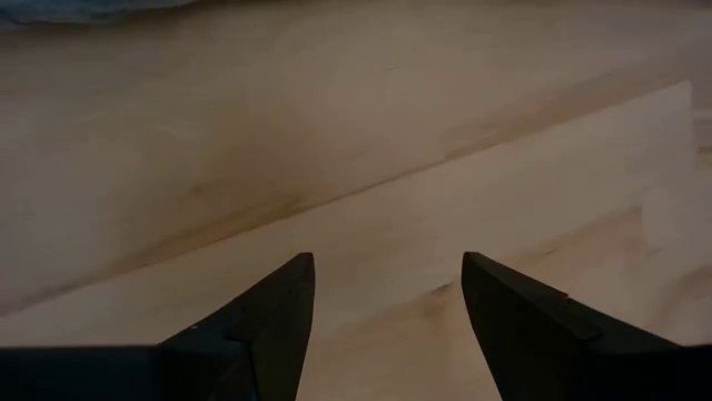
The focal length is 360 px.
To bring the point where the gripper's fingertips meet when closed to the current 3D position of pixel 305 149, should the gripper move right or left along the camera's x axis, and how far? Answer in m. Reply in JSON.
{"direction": "left", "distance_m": 0.028}

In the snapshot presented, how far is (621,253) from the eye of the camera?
16.8cm

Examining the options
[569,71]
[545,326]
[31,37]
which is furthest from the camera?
[569,71]

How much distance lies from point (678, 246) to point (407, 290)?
0.471 ft

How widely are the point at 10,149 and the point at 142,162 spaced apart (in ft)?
0.111

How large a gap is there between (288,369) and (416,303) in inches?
2.92

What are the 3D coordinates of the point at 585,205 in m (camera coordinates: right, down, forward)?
(0.100, 0.001, 0.158)

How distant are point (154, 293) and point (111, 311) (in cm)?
1.4

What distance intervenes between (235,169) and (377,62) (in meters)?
0.061

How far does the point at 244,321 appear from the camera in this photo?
6.4 cm

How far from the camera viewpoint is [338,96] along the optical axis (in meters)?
0.123

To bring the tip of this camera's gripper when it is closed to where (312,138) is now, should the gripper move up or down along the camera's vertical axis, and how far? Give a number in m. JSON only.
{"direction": "up", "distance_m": 0.041}

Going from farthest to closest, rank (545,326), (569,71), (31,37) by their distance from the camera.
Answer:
(569,71), (31,37), (545,326)

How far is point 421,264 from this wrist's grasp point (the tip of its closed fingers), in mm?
37

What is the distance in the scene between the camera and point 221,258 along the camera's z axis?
0.123 metres

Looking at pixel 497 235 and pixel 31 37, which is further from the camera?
pixel 497 235

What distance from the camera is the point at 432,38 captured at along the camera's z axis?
127 mm

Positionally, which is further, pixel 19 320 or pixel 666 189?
pixel 666 189

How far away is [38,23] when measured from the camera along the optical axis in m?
0.099

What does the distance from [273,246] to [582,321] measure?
9.5 cm

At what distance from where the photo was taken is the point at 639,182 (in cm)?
16.3

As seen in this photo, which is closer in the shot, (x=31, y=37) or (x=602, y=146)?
(x=31, y=37)

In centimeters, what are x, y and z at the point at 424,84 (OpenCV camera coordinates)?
(2.4, -4.3, 13.0)

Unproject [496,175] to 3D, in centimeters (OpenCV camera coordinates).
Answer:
(5.5, -1.1, 14.4)

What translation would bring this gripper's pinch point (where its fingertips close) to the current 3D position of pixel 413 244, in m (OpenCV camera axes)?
(0.011, -0.003, 0.031)

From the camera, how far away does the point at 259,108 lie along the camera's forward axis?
117 millimetres

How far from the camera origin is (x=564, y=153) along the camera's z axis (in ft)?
0.493
